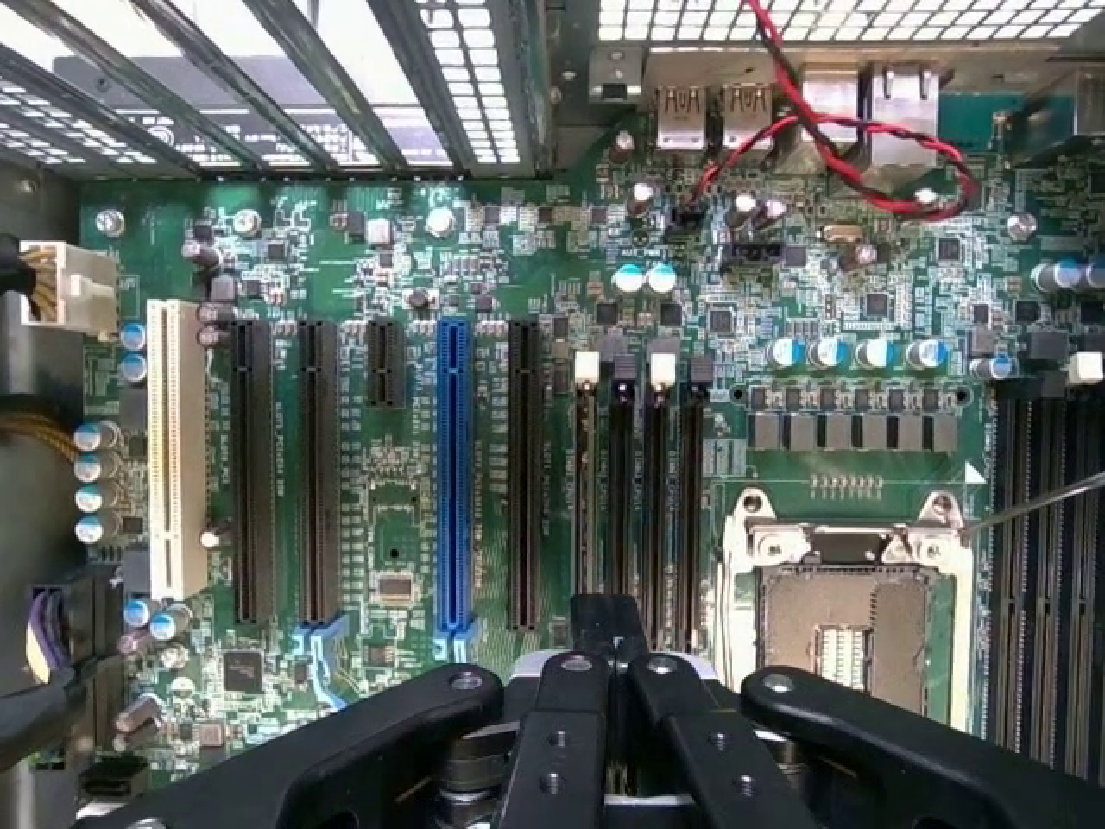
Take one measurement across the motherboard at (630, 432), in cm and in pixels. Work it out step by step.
Actual span ≈ 27.1 cm
Edge pixels: (77, 466), (994, 411)
Span in pixels = √((994 − 77)² + (466 − 411)²) = 919 px
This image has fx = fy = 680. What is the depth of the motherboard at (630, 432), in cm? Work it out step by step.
Distance from the camera = focal length × actual span / span in pixels = 680 × 27.1 / 919 = 20.1 cm
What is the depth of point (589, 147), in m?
0.200
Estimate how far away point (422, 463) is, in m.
0.205
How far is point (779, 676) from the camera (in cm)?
10.7
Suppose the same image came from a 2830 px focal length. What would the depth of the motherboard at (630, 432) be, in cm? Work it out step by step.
Distance from the camera = focal length × actual span / span in pixels = 2830 × 27.1 / 919 = 83.5 cm
